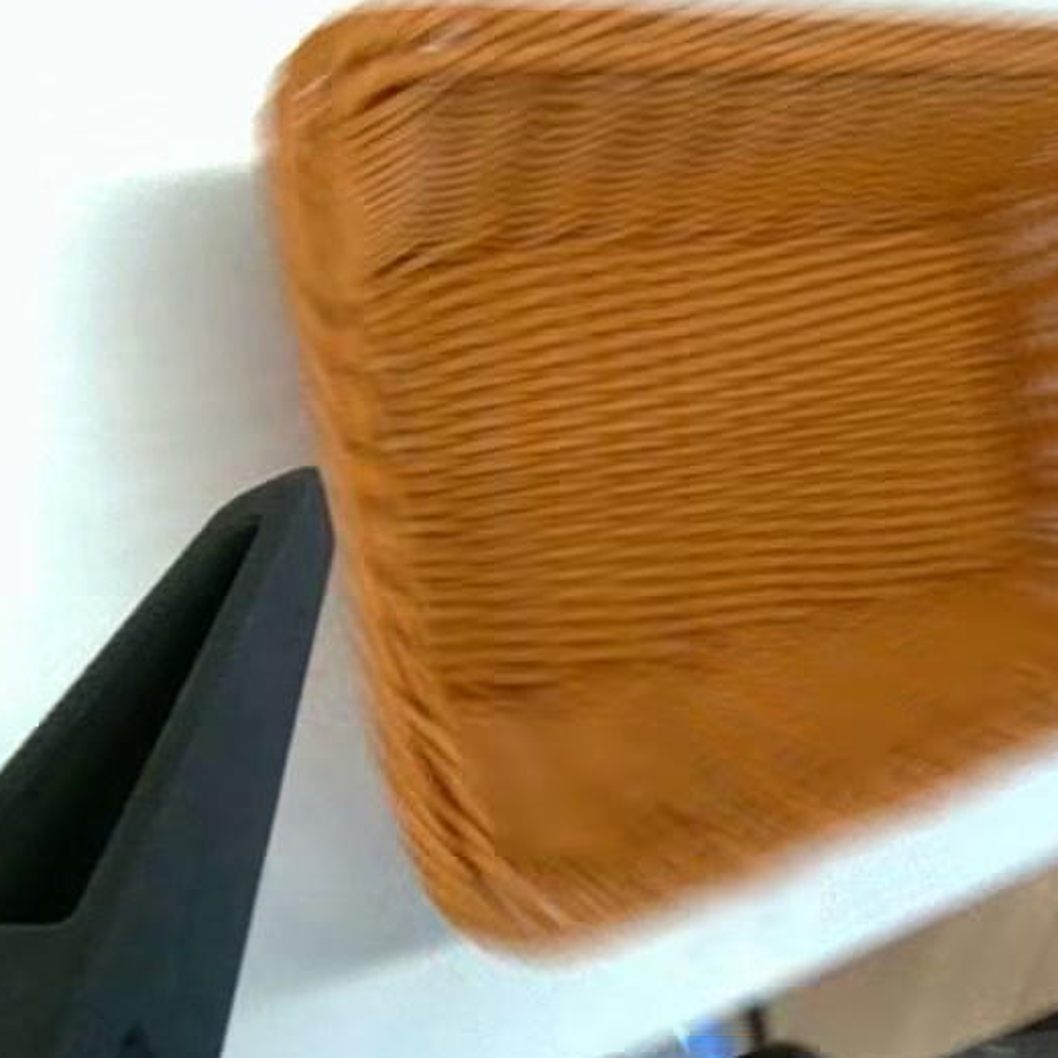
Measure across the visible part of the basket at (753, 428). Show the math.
Actual size ≈ 20.0 cm
Opposite edges: (705, 10), (841, 825)
Size in the image = √((841 − 705)² + (825 − 10)²) = 826 px
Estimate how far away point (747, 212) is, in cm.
39.6
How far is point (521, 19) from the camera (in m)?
0.285
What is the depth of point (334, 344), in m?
0.264
